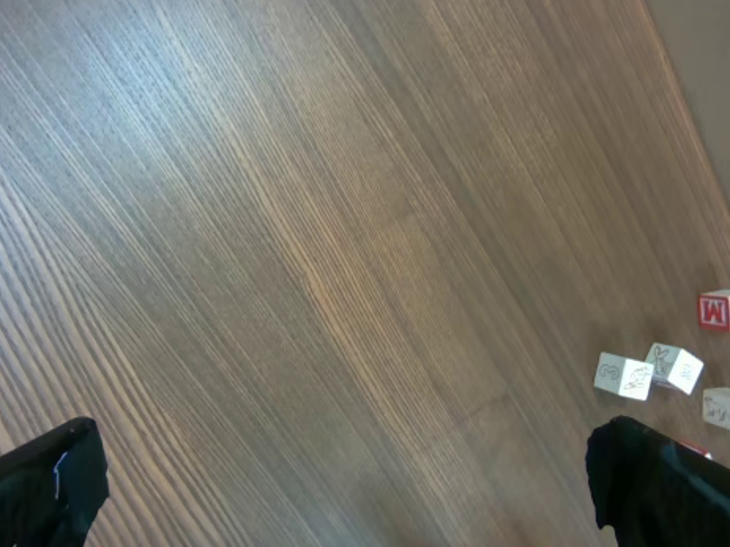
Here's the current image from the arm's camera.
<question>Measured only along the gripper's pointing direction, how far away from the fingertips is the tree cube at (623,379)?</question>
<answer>25.6 cm</answer>
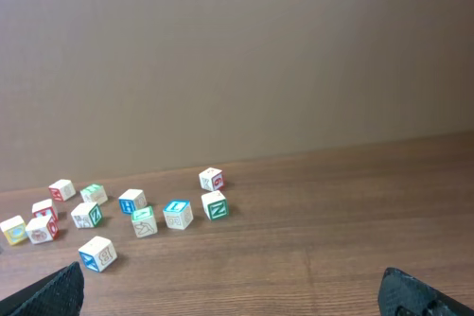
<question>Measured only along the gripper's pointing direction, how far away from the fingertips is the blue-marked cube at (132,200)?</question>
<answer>35.4 cm</answer>
